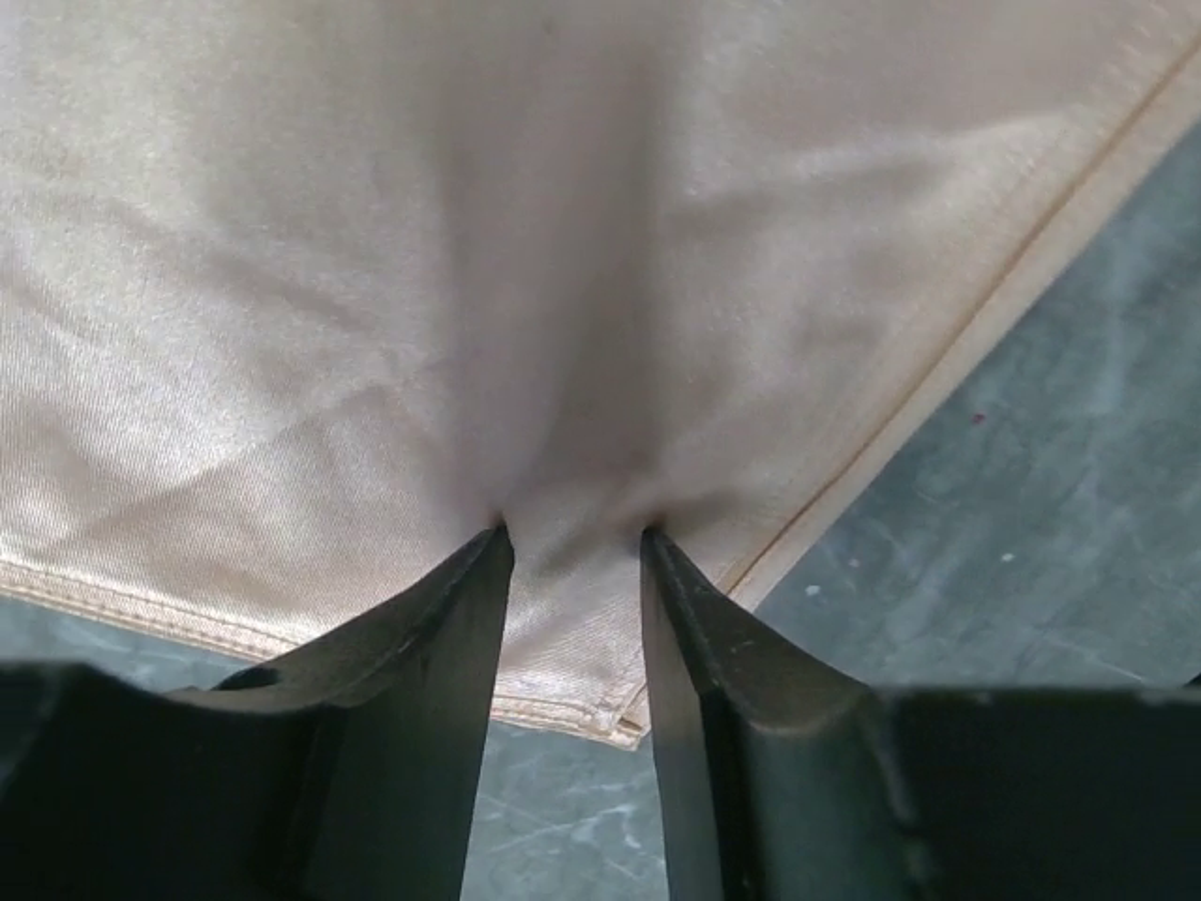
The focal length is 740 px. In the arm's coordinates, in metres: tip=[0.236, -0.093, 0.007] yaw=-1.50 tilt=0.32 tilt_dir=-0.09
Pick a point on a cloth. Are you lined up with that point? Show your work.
Cloth: at (372, 276)
Going straight down, the gripper lands at: (568, 533)
Error right in the picture ≈ -0.030 m
Error up in the picture ≈ 0.055 m
Picture right, in the arm's axes = (cos(yaw), sin(yaw)) = (cos(-1.50), sin(-1.50)) = (0.071, -0.997)
Picture up, in the arm's axes = (-sin(yaw), cos(yaw)) = (0.997, 0.071)
Move = error right · picture right + error up · picture up = -0.030 · (0.071, -0.997) + 0.055 · (0.997, 0.071) = (0.053, 0.034) m
Goal = tip + move = (0.236, -0.093) + (0.053, 0.034) = (0.289, -0.059) m
Distance to move = √(0.053² + 0.034²) = 0.063 m
Lined up (within 0.02 m)? 0.063 ≥ 0.02, so no
